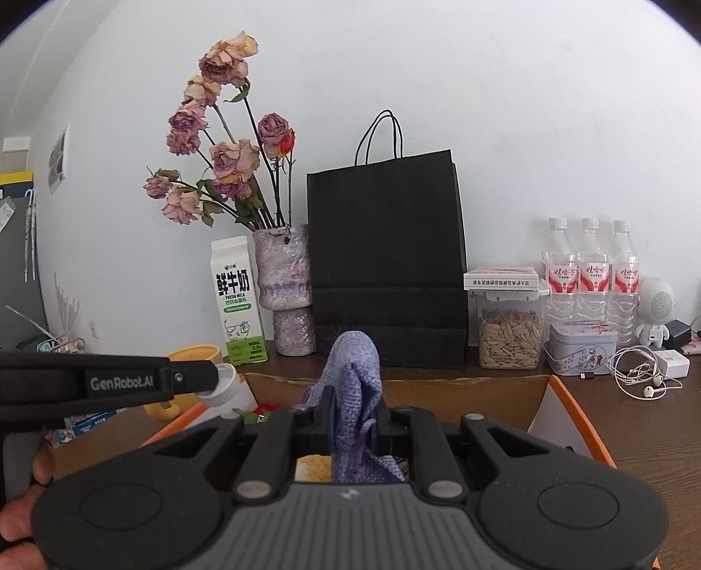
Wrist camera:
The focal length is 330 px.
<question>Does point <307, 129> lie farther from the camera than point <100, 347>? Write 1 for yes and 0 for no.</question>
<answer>0</answer>
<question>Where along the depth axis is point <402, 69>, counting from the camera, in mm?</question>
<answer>489mm.</answer>
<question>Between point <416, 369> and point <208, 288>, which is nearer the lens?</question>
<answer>Point <416, 369>.</answer>
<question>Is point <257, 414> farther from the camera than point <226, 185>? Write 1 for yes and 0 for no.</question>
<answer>0</answer>
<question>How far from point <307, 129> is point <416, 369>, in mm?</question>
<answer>520mm.</answer>
